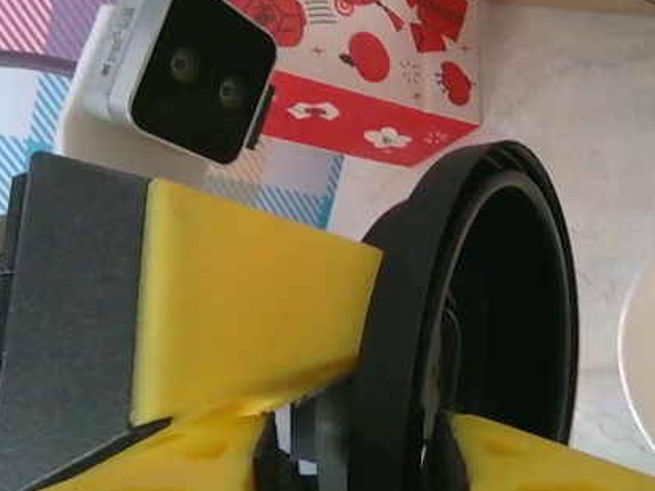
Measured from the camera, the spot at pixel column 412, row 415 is 8.6 centimeters away.
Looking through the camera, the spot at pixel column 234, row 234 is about 8.9 centimeters away.
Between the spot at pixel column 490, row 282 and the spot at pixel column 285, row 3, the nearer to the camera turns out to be the spot at pixel column 490, row 282.
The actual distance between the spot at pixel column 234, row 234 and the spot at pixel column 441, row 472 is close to 4.4 centimeters.
